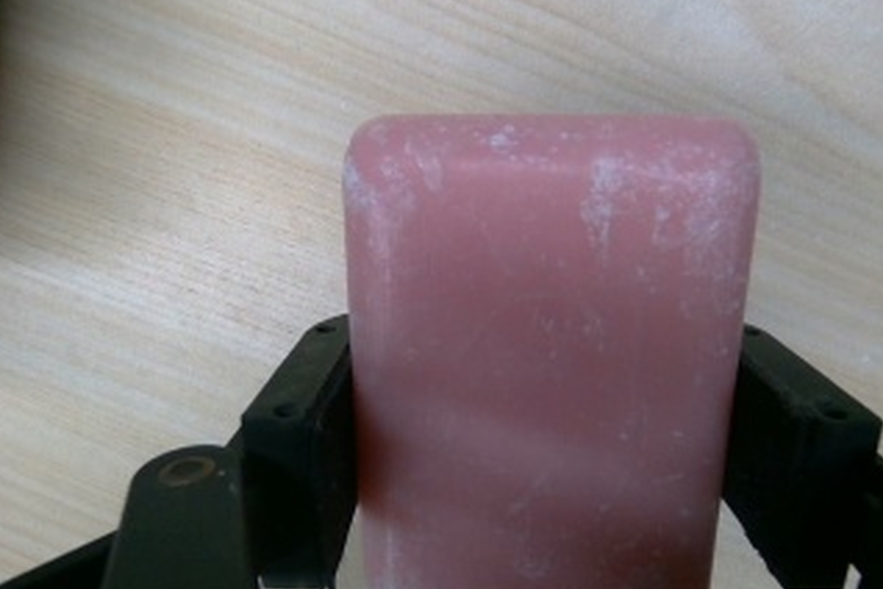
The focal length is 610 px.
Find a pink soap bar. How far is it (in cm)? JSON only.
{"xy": [551, 229], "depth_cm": 7.1}
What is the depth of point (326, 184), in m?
0.144
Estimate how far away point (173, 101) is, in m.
0.144
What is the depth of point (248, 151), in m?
0.145
